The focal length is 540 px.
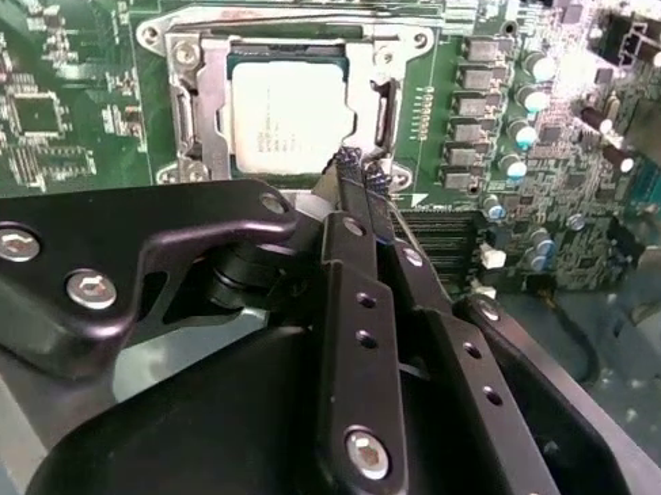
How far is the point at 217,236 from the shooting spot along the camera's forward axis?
9.7 centimetres

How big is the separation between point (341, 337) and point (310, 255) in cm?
3.5

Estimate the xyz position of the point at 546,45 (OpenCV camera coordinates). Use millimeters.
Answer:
(78, -73, 195)

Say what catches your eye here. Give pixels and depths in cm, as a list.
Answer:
- thin silvery cpu cover (285, 37): 18.1 cm

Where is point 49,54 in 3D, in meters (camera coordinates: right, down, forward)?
(-0.098, -0.067, 0.180)

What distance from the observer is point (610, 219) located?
0.24 meters

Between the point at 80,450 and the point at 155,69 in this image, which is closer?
the point at 80,450

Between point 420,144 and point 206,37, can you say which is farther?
point 420,144

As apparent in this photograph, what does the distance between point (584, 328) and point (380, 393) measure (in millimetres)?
202

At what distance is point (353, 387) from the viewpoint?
72 mm

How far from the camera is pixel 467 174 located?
0.21m

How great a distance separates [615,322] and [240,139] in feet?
0.56

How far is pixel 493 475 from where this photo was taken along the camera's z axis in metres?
0.07

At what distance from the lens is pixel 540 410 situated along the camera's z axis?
0.332ft

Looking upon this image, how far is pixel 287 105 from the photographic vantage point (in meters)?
0.19

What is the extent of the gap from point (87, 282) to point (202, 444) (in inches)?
1.04

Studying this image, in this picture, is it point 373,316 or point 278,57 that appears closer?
point 373,316

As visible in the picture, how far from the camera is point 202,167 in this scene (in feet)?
0.67
